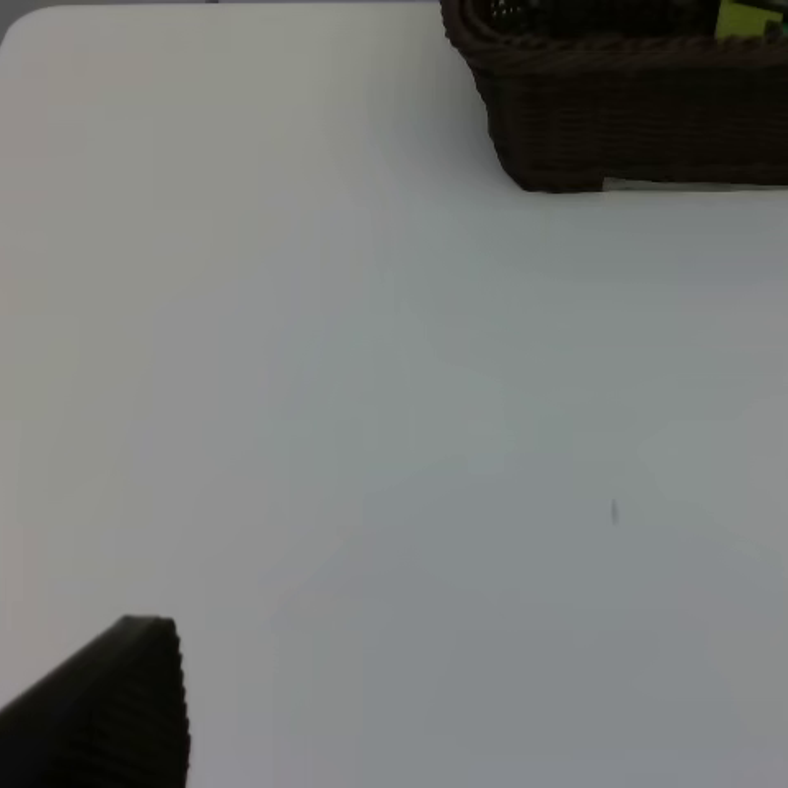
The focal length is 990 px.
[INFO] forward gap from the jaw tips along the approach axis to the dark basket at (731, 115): 41.3 cm.
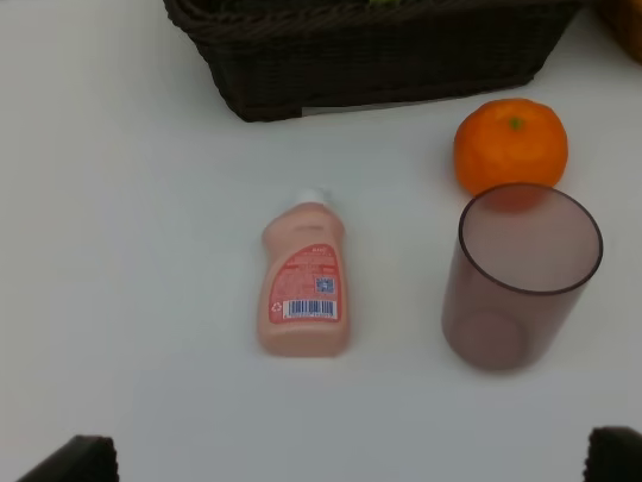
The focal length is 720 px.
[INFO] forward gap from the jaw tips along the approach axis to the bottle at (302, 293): 28.1 cm.
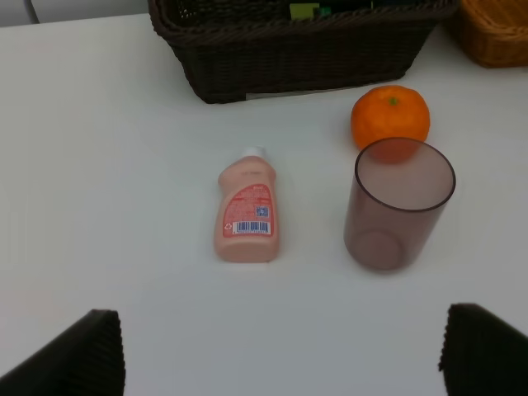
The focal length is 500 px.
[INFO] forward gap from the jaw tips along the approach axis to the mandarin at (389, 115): 35.0 cm.
